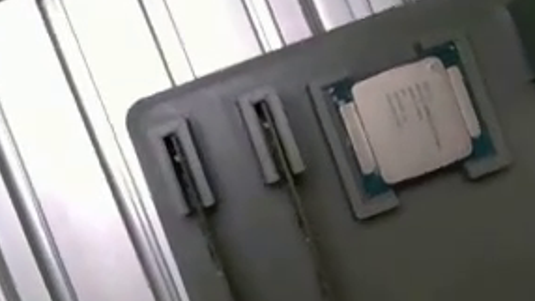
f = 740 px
How much jaw opening does the square silver processor chip at (x=414, y=122) require? (in inches) Tell me briefly.
=> 1.5 inches
In three-dimensional space, how far apart are the thin green ram stick at (x=318, y=281) and the square silver processor chip at (x=414, y=122)? (in inches) Tell me briefly.
=> roughly 2.9 inches
What is the depth value of the square silver processor chip at (x=414, y=122)? (in inches) Tell me briefly.
=> Close to 11.2 inches.
